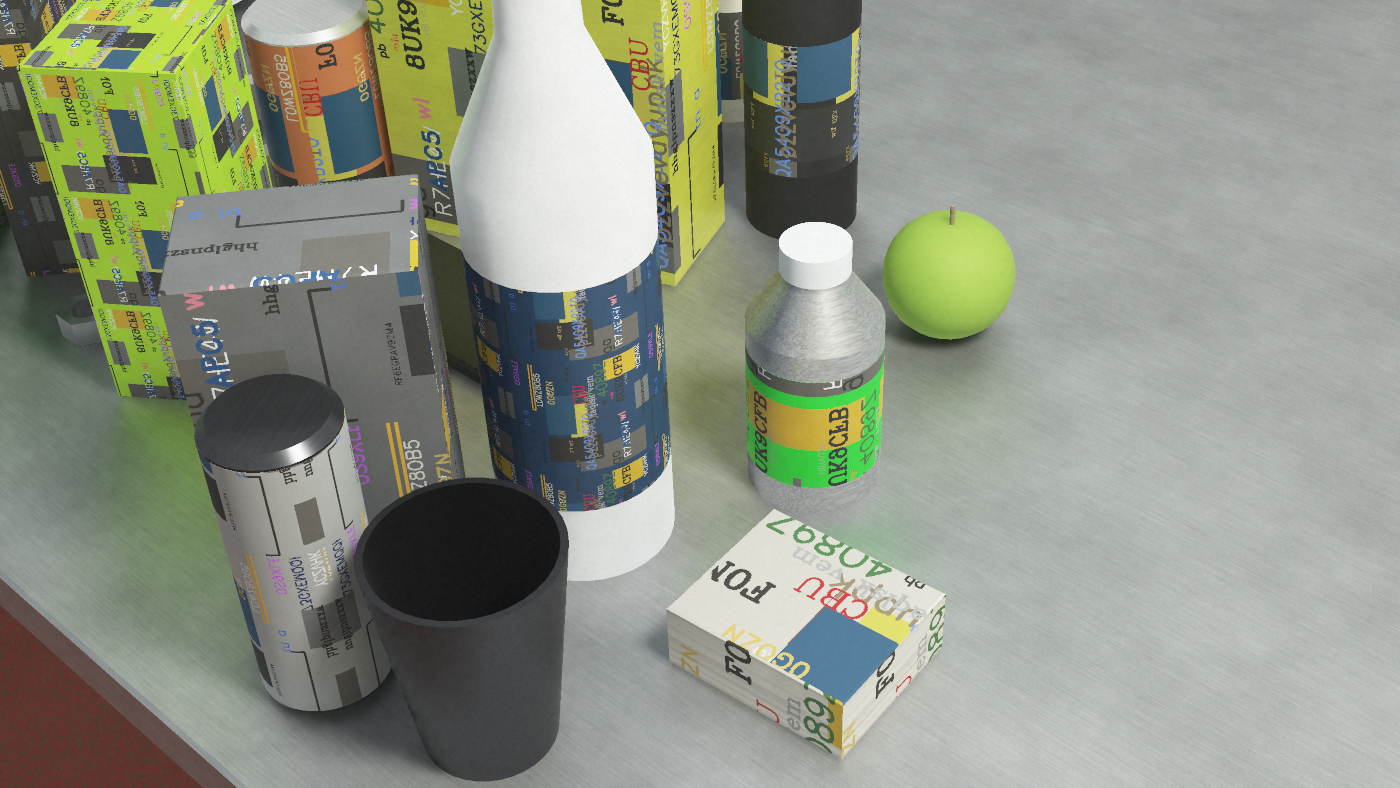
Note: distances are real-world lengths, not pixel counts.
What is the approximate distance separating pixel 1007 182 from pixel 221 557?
47.1 cm

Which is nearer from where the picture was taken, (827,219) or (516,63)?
(516,63)

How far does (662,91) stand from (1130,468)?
279mm

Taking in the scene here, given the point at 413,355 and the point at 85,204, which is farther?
the point at 85,204

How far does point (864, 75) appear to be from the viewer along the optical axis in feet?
3.522

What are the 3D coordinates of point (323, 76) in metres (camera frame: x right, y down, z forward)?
(-0.190, -0.160, 0.890)

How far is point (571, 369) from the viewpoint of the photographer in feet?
2.209

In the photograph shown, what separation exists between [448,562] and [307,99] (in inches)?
12.95

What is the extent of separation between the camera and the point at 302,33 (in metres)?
0.878

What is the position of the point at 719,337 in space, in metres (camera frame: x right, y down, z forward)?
(0.010, -0.028, 0.874)

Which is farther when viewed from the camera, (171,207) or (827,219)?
(827,219)

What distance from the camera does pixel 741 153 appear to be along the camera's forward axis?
1008 millimetres

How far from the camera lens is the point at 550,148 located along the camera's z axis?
24.49 inches

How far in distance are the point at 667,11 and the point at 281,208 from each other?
234 mm

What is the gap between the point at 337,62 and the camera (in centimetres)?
88.9

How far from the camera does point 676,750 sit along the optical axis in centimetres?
67.3

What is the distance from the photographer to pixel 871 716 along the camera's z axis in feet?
2.211

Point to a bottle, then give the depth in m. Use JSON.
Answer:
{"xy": [814, 376], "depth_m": 0.724}
